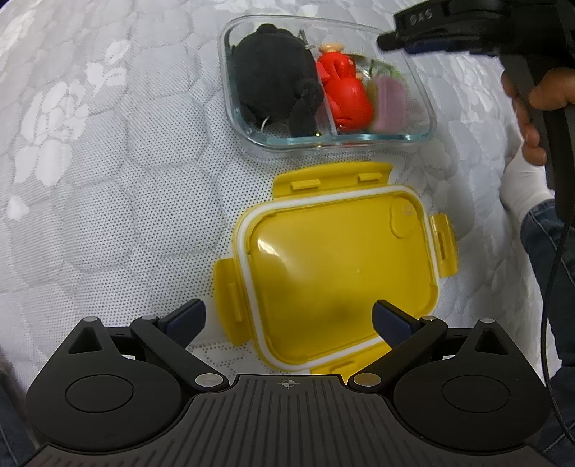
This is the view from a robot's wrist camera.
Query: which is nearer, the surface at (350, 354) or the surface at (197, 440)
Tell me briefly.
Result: The surface at (197, 440) is the nearer one.
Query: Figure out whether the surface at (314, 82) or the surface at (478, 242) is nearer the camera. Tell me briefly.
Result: The nearer one is the surface at (314, 82).
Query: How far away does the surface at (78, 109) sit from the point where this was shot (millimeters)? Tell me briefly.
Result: Roughly 177 millimetres from the viewpoint.
